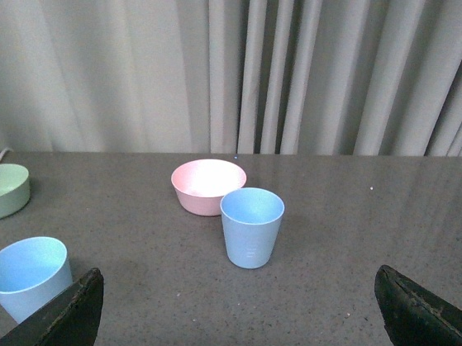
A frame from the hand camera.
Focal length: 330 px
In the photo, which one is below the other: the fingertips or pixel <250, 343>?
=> pixel <250, 343>
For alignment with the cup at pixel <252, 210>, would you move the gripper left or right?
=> right
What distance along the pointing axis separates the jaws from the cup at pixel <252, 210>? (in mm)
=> 297
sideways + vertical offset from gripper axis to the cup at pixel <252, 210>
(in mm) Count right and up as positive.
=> (46, -159)
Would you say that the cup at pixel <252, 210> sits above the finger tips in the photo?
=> yes
